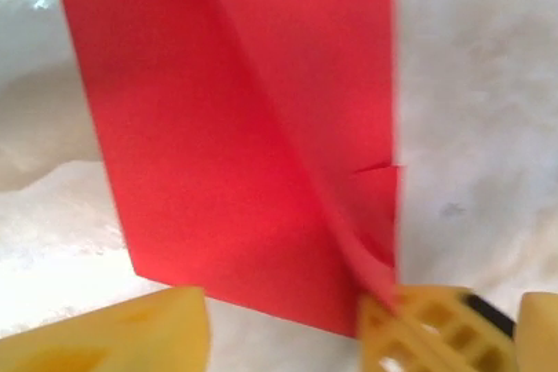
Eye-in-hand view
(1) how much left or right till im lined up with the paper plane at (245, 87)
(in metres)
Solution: 0.033m left
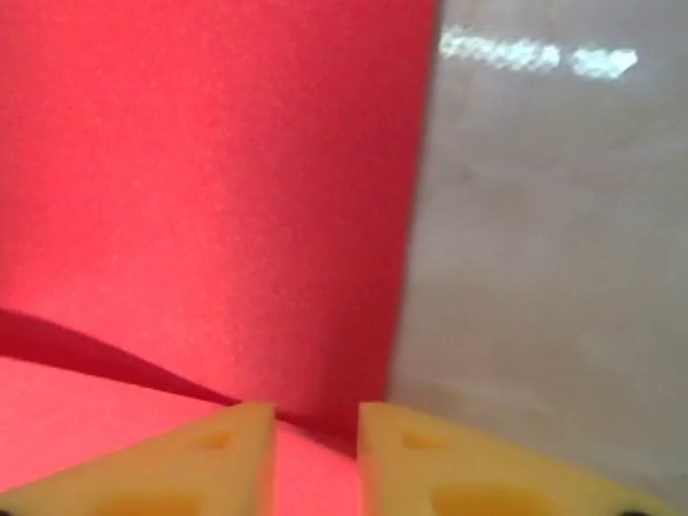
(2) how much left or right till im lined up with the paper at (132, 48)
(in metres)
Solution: 0.027m left
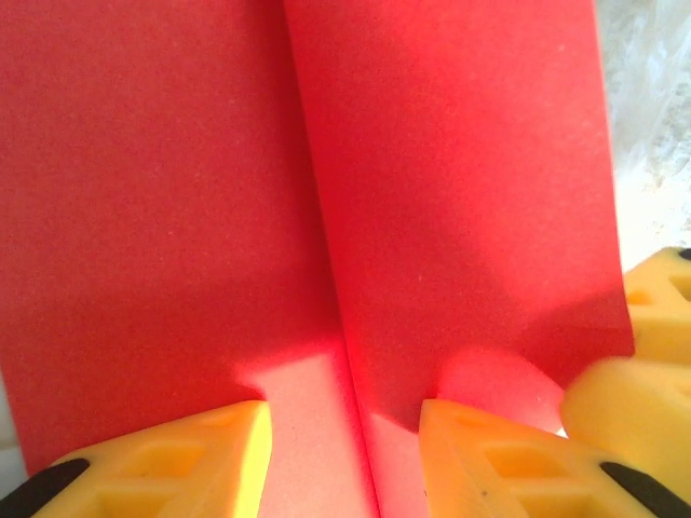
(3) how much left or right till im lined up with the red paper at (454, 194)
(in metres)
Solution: 0.021m right
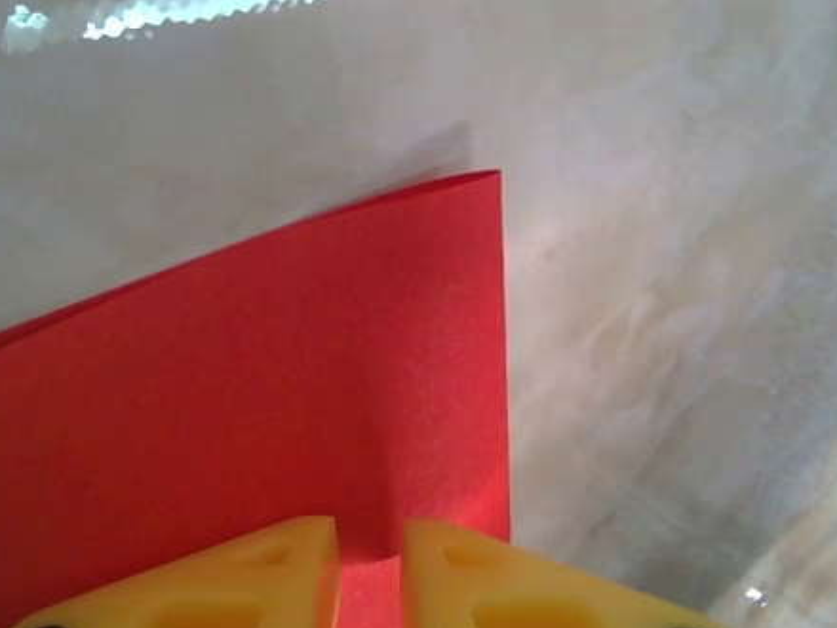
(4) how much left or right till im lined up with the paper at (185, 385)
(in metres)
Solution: 0.018m left
